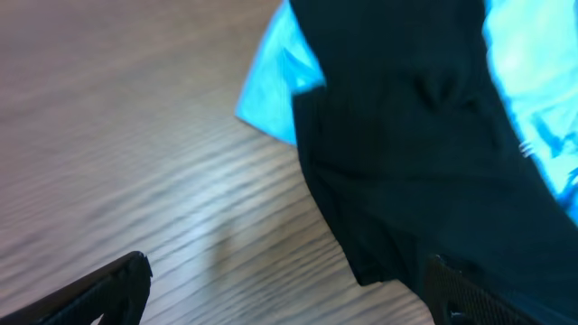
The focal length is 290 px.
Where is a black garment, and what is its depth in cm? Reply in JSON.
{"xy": [428, 188], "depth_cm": 22.6}
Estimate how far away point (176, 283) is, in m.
0.207
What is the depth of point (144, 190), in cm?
21.5
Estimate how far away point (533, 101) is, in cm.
24.6
